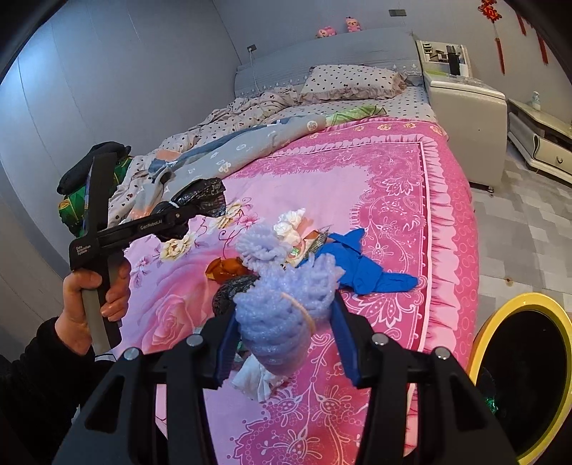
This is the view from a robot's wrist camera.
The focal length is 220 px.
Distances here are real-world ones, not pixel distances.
> Can you estimate how far the spot at x=251, y=221 is from the spot at x=301, y=432?
0.393 metres
> Depth check: which is nearer the camera, the spot at x=225, y=151 or the spot at x=269, y=415?
the spot at x=269, y=415
> For the log: distance between the spot at x=269, y=415 and the spot at x=225, y=151?
0.903 metres
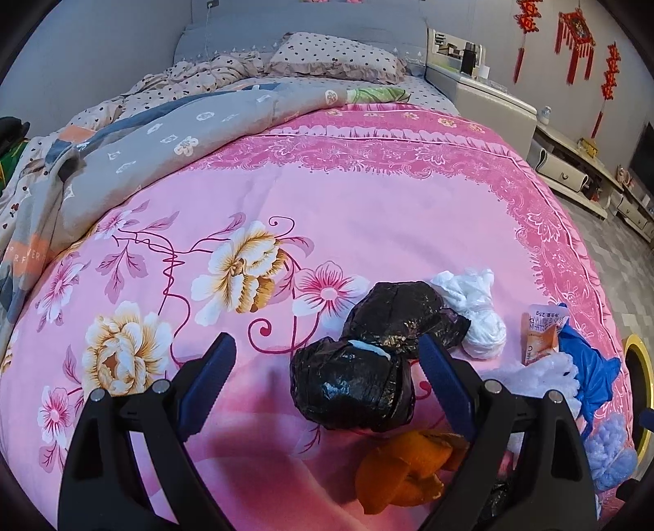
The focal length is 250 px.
> Can you estimate how far the spot at x=413, y=315 is from the spot at x=506, y=118?
1.188 metres
> Depth check: which is nearer the camera, the spot at x=269, y=195 or the spot at x=506, y=118?
the spot at x=269, y=195
> For the log: distance between the spot at x=393, y=188 and the spot at x=250, y=81?
1.210 metres
